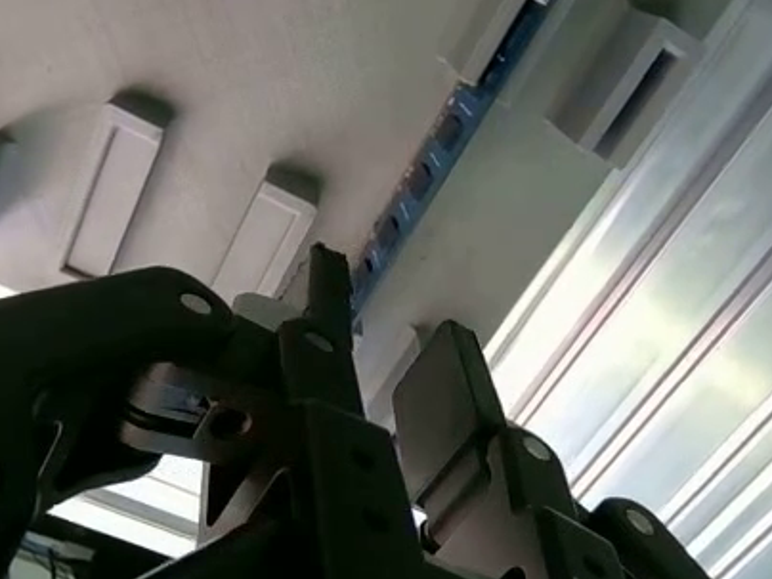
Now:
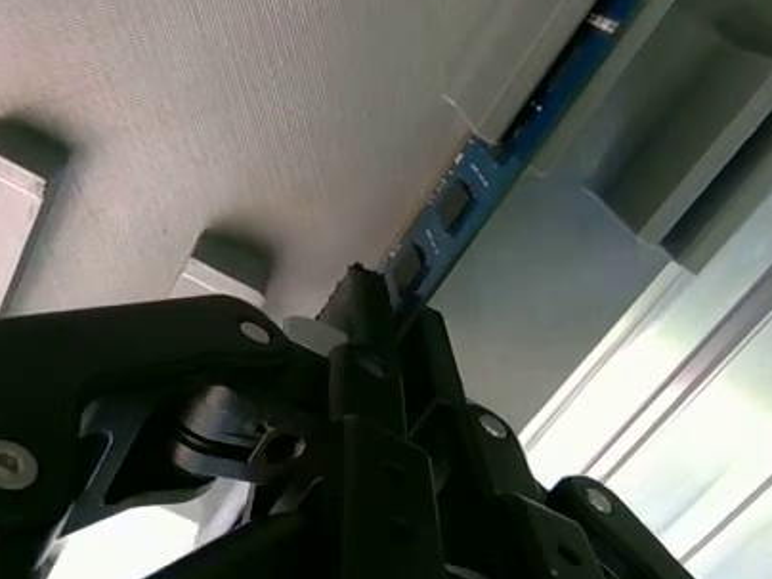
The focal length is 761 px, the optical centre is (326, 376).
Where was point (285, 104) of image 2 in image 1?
[327, 69]
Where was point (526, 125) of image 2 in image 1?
[494, 71]
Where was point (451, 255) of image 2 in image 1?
[448, 165]
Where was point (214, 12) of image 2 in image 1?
[276, 7]
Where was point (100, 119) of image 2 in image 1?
[196, 87]
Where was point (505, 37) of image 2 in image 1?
[478, 12]
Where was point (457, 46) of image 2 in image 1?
[446, 21]
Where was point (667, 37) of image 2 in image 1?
[594, 6]
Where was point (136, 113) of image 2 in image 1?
[222, 81]
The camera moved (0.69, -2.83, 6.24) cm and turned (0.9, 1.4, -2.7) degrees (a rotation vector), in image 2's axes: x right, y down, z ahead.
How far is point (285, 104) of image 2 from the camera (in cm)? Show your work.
Match in image 1: (327, 69)
Lens distortion: small
With the camera's turn undone = (327, 69) rotated by (-0.9, -1.4, 2.7) degrees = (323, 83)
Shift in x = 323 - 285 = 38 px
Pixels from centre = 323 - 326 = -3 px
Depth = (focal length · move right - pixels from centre · move ahead) / shift = (761 · 0.69 - (-3) · 6.24) / 38 = (525.09 - (-18.72)) / 38 = 543.81 / 38 = 14.3 cm
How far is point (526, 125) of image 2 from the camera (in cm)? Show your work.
Match in image 1: (494, 71)
Lens distortion: small
With the camera's turn undone = (494, 71) rotated by (-0.9, -1.4, 2.7) degrees = (487, 94)
Shift in x = 487 - 526 = -39 px
Pixels from centre = 487 - 326 = 161 px
Depth = (focal length · move right - pixels from centre · move ahead) / shift = (761 · 0.69 - 161 · 6.24) / (-39) = (525.09 - 1004.64) / (-39) = -479.55 / (-39) = 12.3 cm
